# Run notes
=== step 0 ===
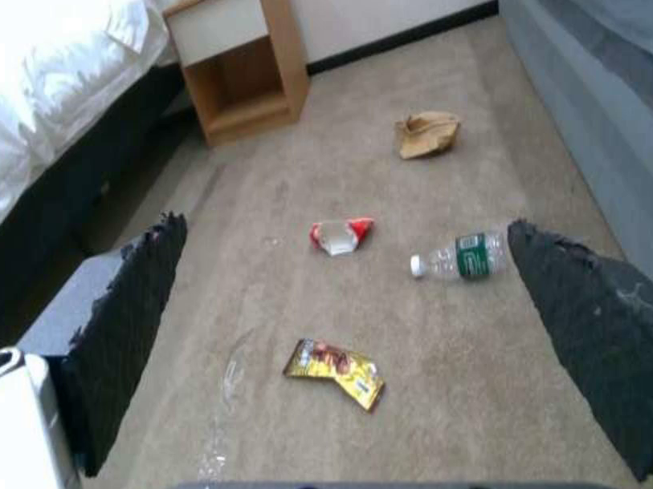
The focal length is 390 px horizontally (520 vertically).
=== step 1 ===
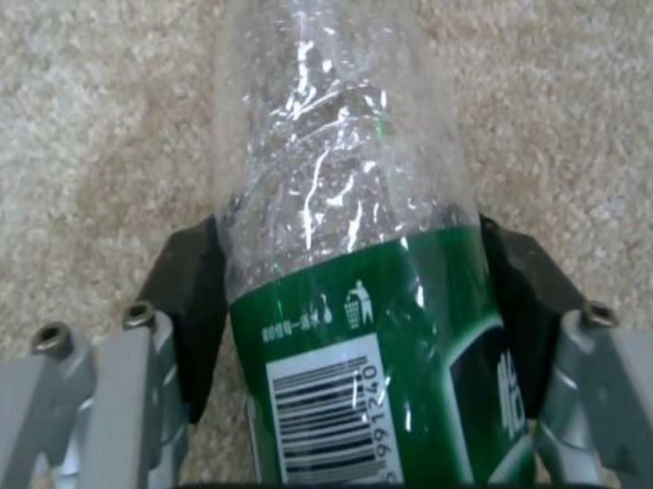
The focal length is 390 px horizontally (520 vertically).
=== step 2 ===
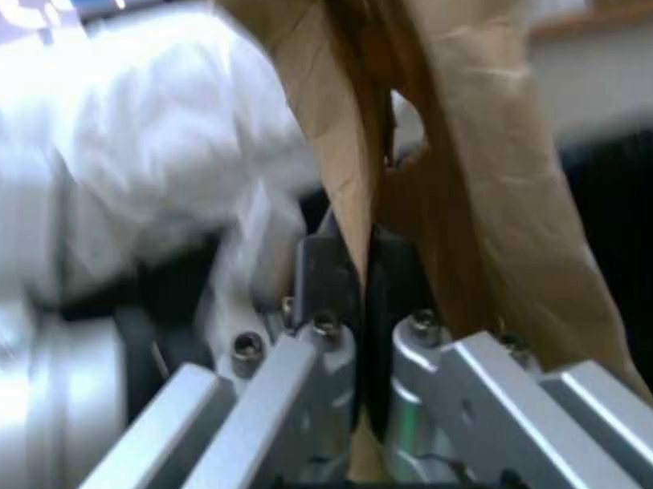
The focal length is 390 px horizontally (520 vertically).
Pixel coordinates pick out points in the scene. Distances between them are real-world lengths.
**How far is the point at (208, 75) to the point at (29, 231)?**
26.7 centimetres

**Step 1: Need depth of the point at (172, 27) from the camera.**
11.9 centimetres

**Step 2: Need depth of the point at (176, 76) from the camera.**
51.9 centimetres

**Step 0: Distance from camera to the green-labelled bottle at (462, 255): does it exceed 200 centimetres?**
No

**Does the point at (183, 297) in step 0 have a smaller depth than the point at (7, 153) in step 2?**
No

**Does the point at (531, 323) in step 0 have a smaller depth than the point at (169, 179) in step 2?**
No

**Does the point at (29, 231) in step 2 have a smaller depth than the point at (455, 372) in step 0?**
Yes

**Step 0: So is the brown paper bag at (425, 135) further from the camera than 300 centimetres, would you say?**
No

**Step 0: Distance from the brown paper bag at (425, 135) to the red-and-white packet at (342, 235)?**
35.7 centimetres

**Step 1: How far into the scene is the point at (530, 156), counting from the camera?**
13.3 centimetres

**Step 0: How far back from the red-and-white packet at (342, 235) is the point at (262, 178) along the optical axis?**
39.4 centimetres

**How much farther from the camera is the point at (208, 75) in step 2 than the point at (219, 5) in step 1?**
40.9 centimetres

